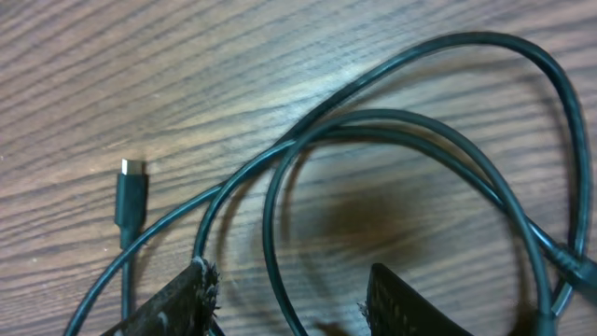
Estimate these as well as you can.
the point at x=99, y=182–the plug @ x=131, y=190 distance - 0.9 in
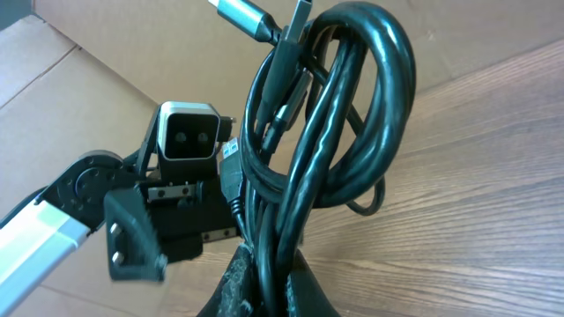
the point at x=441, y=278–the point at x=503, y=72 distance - 15.0 in
